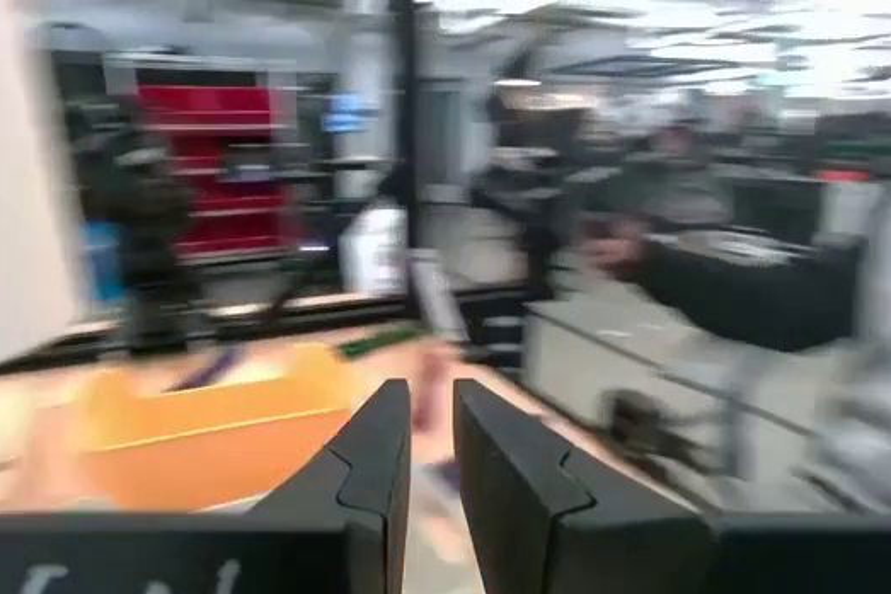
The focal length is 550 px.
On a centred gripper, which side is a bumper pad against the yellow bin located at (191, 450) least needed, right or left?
Right
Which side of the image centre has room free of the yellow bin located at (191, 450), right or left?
Right
